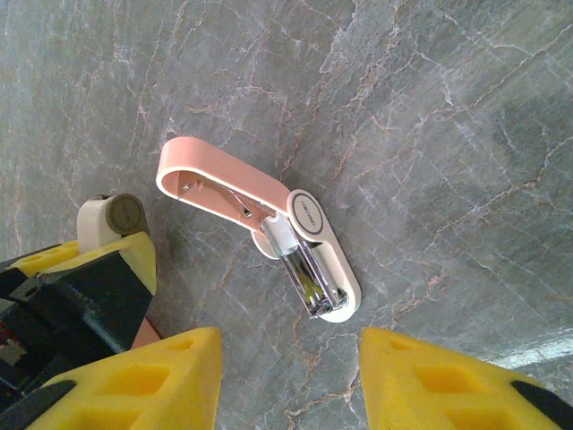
(1) Pick the nearer of the stapler at (269, 224) and the point at (38, 101).
Solution: The stapler at (269, 224) is the nearer one.
(2) does the camera sit more than 2.8 inches from the point at (41, 346)
Solution: Yes
(3) Please estimate how far the point at (21, 304) lies from the stapler at (269, 224).
Solution: The distance is about 4.7 inches.
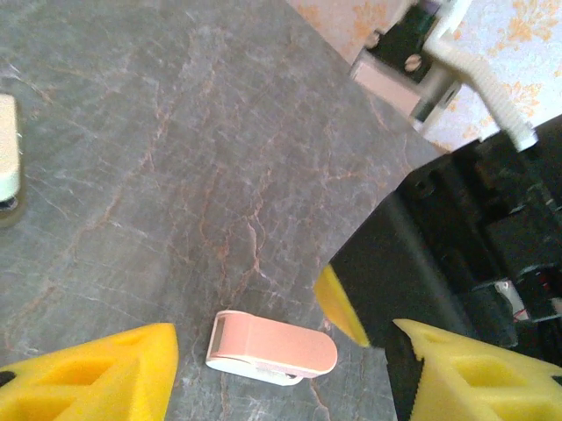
(4) Pick the nearer of the point at (376, 289) and the point at (171, 243).
Solution: The point at (376, 289) is the nearer one.
(5) does the camera sit more than 3 inches from the stapler at (273, 346)
Solution: Yes
(6) Please estimate how far the stapler at (273, 346) lies from the point at (194, 13).
Solution: The distance is about 12.2 inches.
